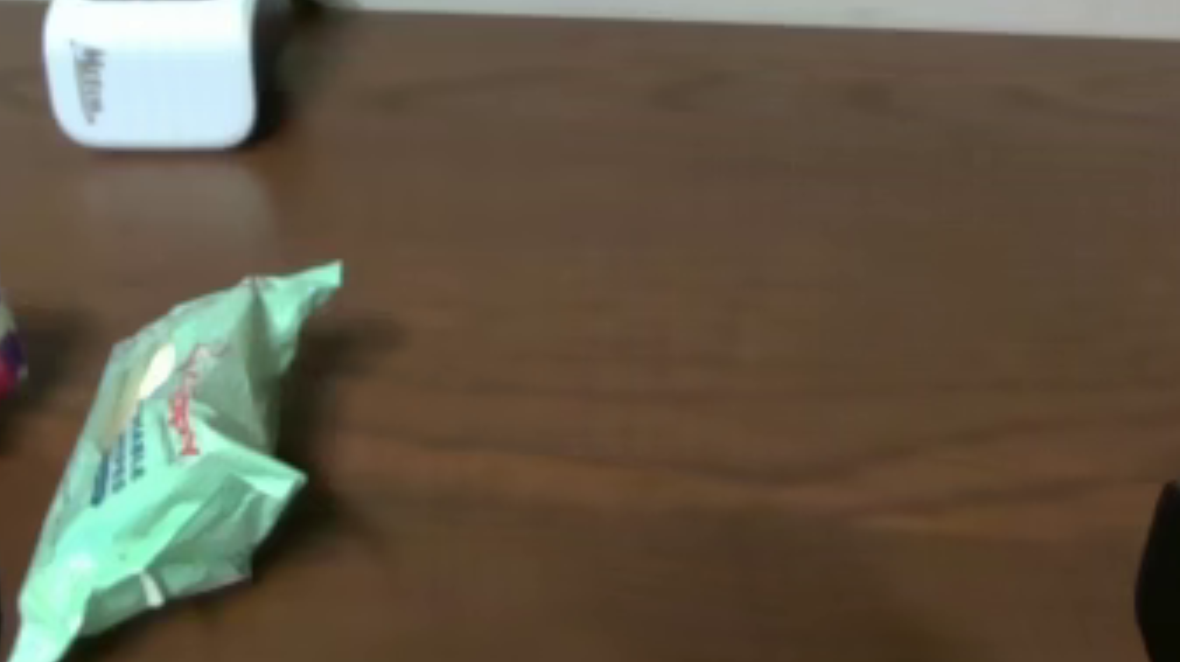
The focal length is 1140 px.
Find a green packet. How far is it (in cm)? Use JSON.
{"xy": [176, 492], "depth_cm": 26.2}
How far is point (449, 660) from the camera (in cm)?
27.0
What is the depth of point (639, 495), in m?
0.315
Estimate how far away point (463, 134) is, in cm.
49.6
